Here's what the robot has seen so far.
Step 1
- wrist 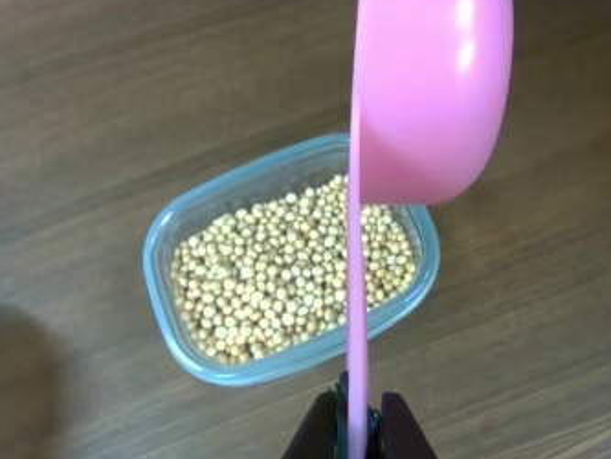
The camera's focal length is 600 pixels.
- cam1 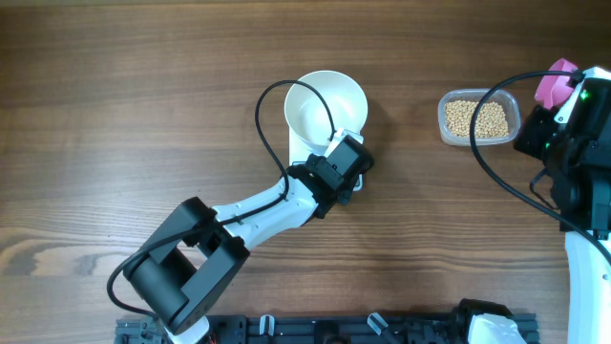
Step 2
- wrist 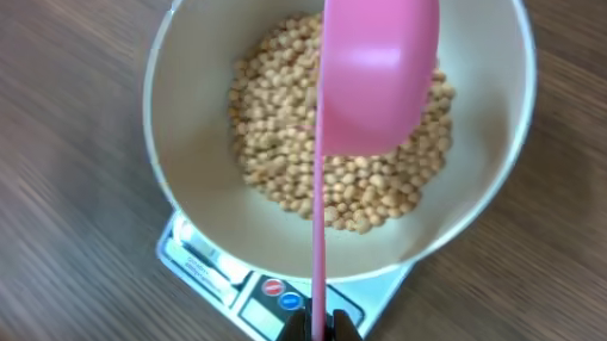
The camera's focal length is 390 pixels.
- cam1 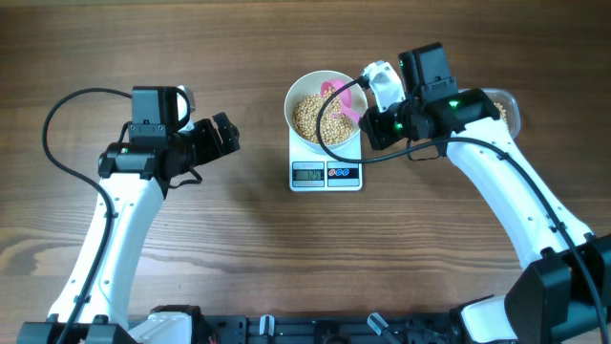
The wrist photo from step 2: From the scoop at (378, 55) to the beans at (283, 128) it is 110 mm.
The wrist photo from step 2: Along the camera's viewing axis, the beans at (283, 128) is 215 mm out.
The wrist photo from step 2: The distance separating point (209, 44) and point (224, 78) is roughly 22 mm.
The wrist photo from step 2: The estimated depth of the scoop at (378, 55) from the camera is 110 mm.
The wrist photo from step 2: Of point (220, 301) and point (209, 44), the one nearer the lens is point (209, 44).
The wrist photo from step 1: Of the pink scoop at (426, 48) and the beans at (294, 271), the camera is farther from the beans.
